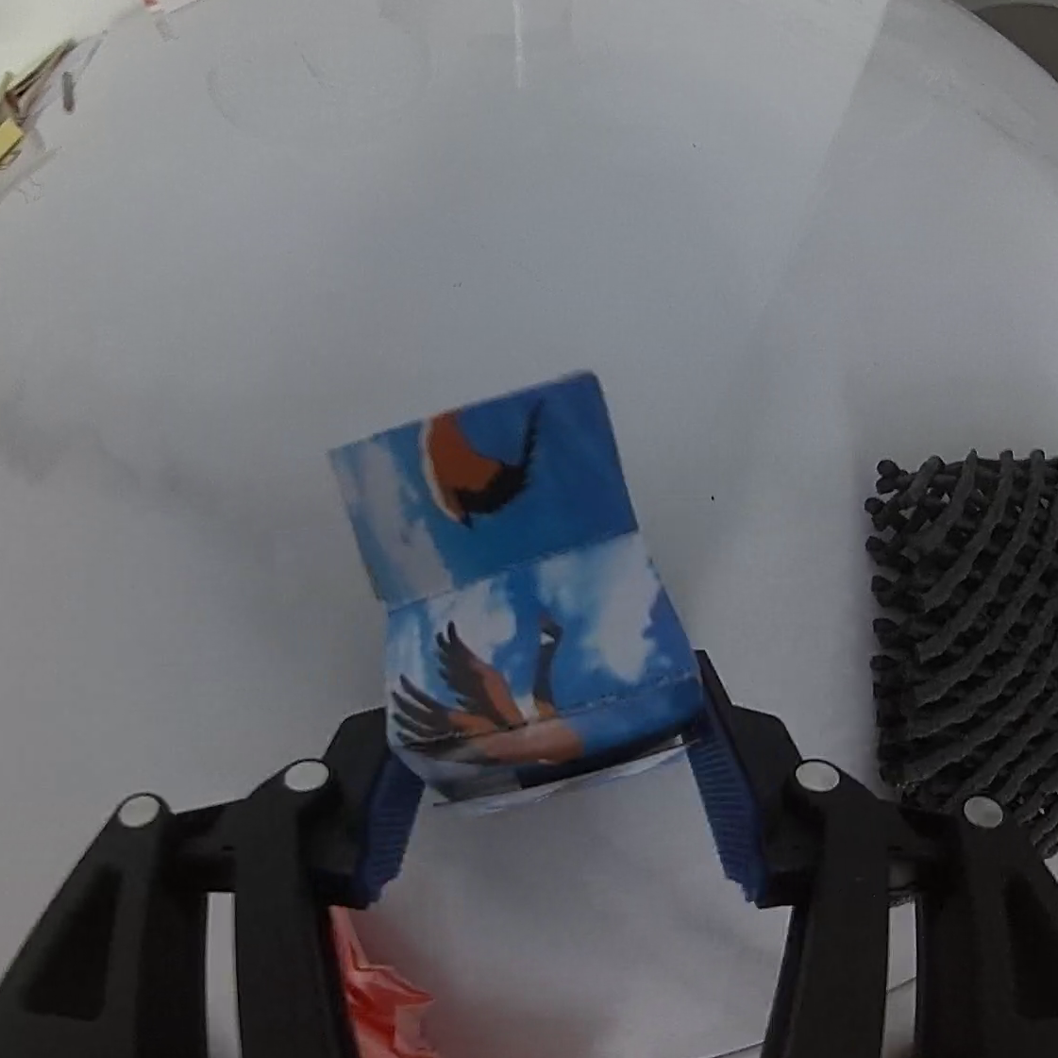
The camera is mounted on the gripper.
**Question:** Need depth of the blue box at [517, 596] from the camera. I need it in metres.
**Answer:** 0.092m.

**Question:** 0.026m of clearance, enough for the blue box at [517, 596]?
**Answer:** No.

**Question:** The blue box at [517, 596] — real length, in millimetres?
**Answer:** 65mm.

